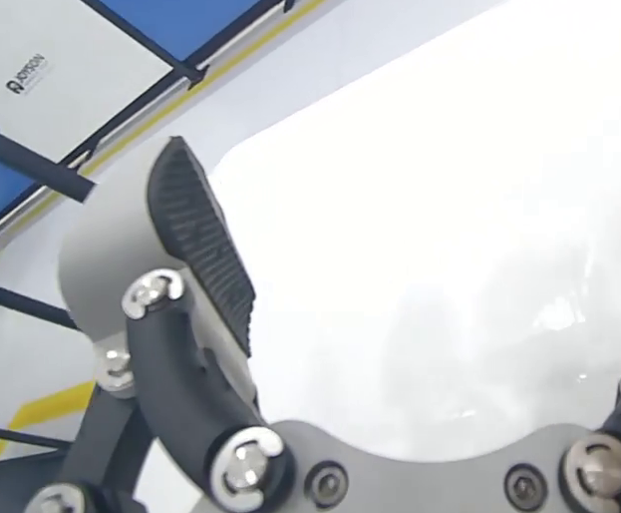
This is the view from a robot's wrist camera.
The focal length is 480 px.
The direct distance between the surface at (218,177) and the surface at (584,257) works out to thirty-three centimetres.
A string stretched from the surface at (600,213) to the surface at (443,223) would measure eight centimetres.
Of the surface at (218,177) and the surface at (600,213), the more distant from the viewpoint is the surface at (218,177).
